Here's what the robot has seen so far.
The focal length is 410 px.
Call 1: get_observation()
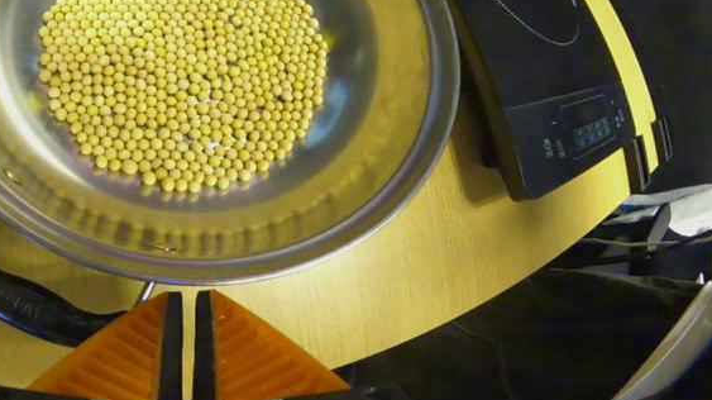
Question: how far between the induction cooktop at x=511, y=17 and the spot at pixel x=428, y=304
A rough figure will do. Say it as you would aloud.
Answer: Two hundred forty-six millimetres.

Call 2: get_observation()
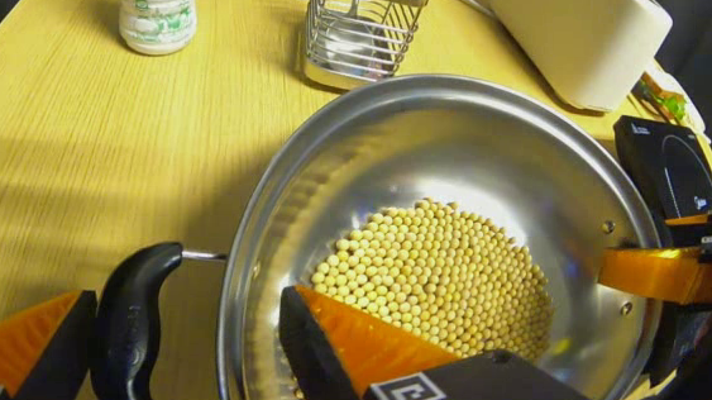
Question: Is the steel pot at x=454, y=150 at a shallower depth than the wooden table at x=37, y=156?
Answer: No.

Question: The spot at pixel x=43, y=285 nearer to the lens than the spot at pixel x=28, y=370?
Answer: No.

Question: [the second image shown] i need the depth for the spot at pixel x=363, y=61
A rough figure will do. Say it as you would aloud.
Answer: Two hundred ninety millimetres.

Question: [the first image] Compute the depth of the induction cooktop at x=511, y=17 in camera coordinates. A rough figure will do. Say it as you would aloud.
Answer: Two hundred eighty-six millimetres.

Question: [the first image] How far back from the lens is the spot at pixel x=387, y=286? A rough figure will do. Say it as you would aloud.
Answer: Two hundred fifty-nine millimetres.

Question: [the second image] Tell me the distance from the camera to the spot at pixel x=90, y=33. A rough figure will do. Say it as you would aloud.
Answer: Two hundred forty-five millimetres.

